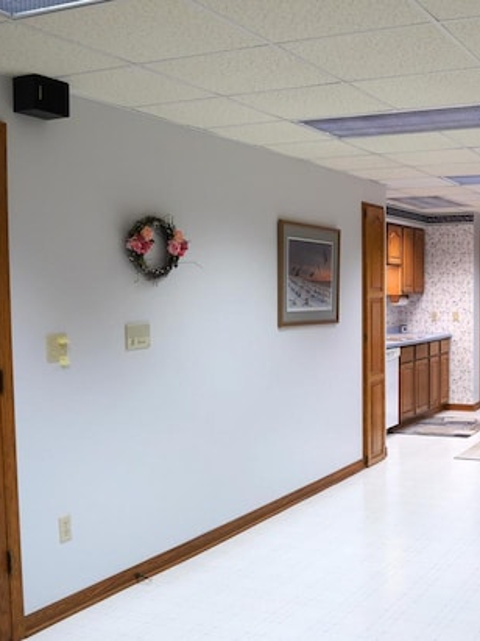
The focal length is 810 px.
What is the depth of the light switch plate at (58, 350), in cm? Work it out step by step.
Edges: (59, 332), (60, 367)
Real size ~ 14.9 cm
Size in the image = sqrt((60 - 59)**2 + (367 - 332)**2) = 35 px
Depth = focal length * real size / size in the image = 810 * 14.9 / 35 = 344.8 cm
